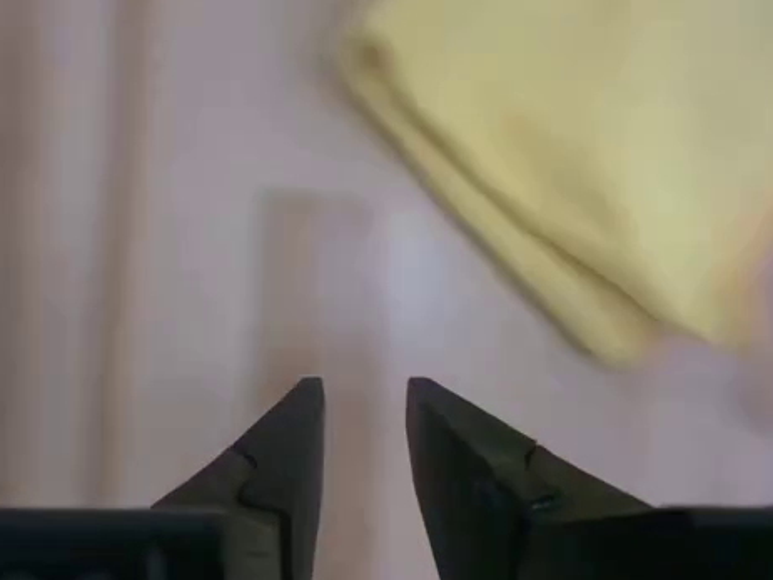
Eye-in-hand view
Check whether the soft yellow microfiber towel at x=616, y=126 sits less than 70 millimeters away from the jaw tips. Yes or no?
No
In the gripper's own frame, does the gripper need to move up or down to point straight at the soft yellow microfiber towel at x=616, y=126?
Up
